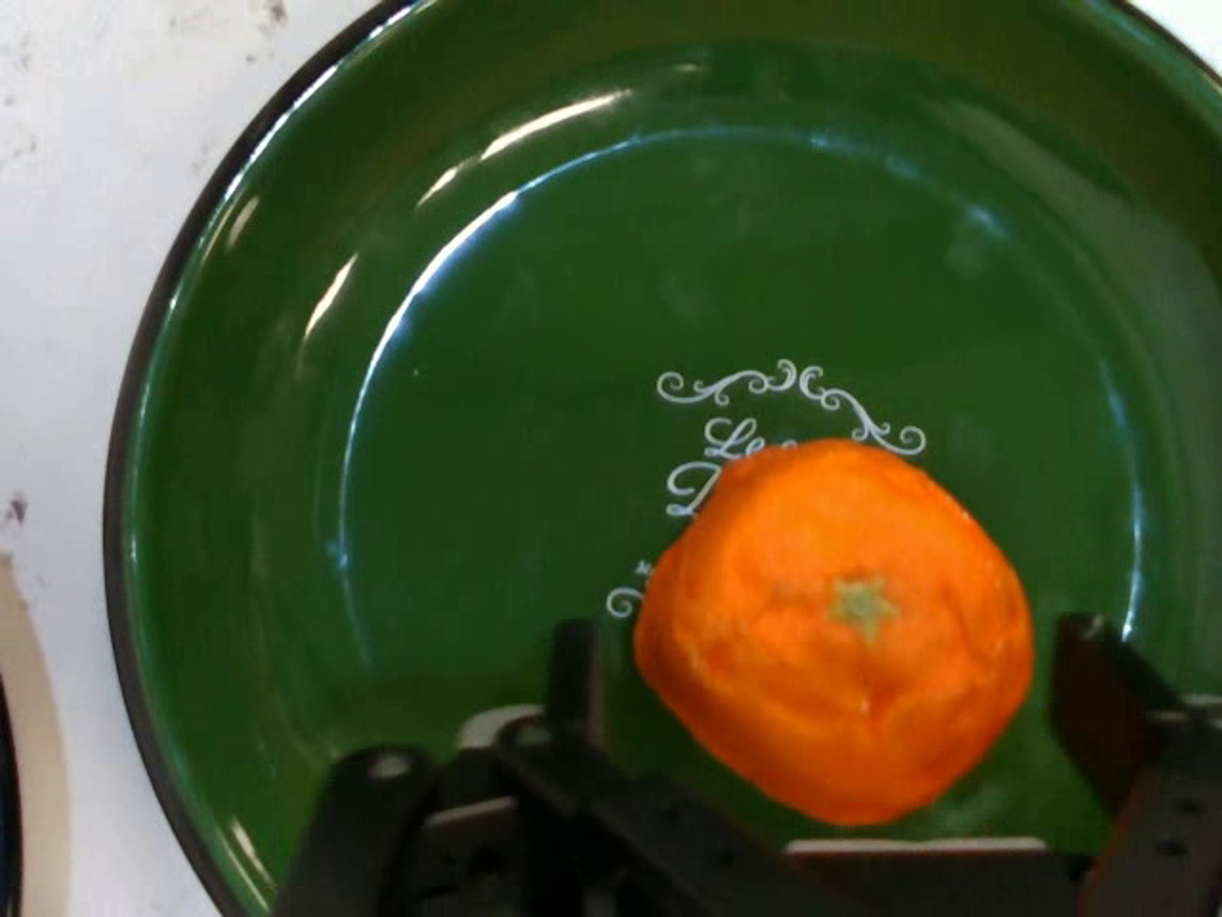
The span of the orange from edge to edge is 0.059 metres.
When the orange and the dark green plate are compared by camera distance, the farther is the dark green plate.
